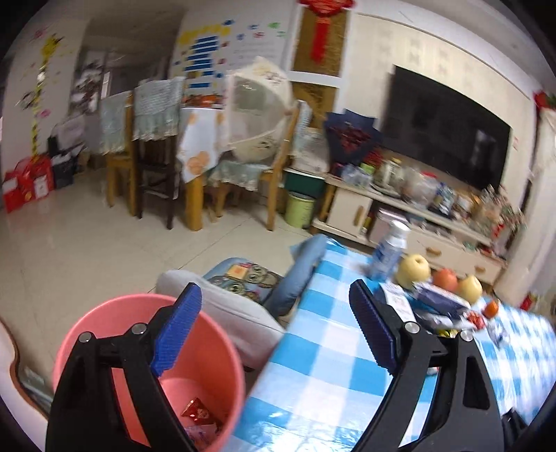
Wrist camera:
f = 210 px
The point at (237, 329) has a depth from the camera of 28.9 cm.
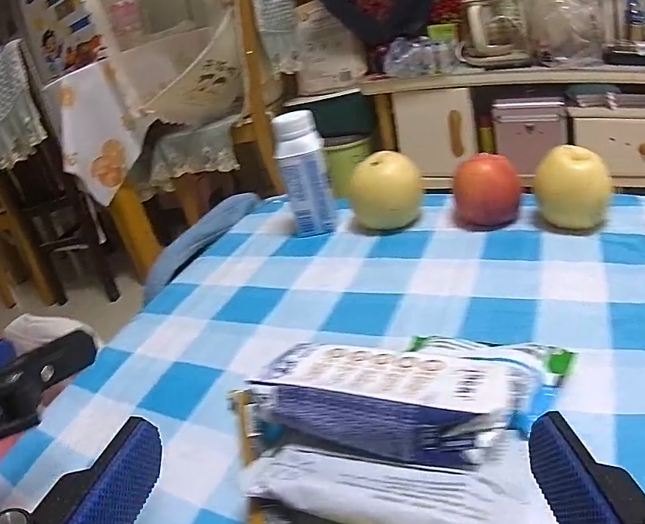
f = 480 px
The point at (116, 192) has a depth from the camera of 140.1 cm.
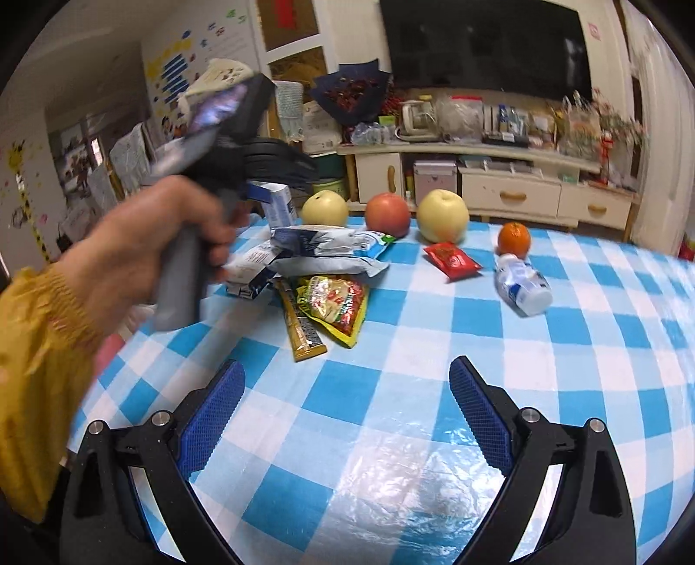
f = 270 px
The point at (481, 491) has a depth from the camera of 12.8 cm.
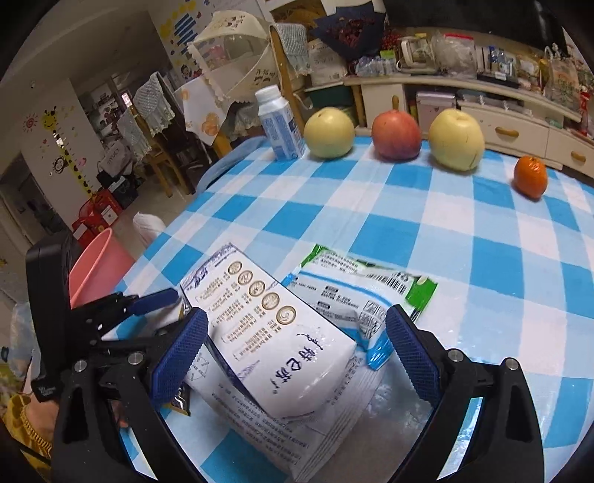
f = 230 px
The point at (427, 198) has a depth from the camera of 21.9 cm.
